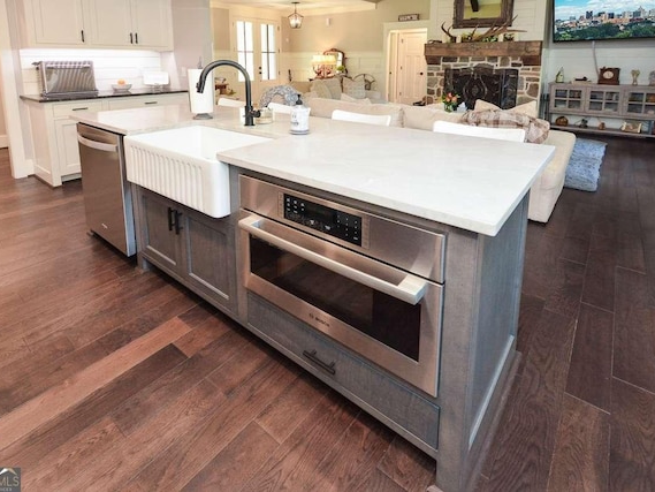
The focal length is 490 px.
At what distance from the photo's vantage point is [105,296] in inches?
104

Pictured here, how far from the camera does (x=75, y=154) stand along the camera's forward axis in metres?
4.99

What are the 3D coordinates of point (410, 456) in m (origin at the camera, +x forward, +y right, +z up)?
(1.62, 0.27, -0.69)

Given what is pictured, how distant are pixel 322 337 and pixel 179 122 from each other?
161cm

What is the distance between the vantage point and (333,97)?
30.6 feet

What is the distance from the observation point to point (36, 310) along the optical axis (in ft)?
8.17

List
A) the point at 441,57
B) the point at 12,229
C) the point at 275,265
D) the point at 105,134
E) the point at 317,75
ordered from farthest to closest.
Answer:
the point at 317,75 > the point at 441,57 > the point at 12,229 > the point at 105,134 > the point at 275,265

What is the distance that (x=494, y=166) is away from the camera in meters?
1.69

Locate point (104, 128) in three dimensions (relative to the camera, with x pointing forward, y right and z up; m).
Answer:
(2.75, -1.26, 0.66)

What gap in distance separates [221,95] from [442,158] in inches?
326

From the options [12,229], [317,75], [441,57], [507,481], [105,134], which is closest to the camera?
[507,481]

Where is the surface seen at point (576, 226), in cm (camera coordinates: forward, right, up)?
(389, 193, 15)

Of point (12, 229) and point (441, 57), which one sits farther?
point (441, 57)

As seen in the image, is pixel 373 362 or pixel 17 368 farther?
pixel 17 368

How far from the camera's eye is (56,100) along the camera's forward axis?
15.4 feet

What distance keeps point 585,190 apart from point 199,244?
4.13 metres

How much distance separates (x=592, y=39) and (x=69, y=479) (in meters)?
9.20

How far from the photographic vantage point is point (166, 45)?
5977 millimetres

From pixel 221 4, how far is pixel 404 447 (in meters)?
10.2

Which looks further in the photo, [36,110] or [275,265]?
[36,110]

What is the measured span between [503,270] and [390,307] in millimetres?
441

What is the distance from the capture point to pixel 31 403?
1.82 meters

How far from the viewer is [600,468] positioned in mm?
1572
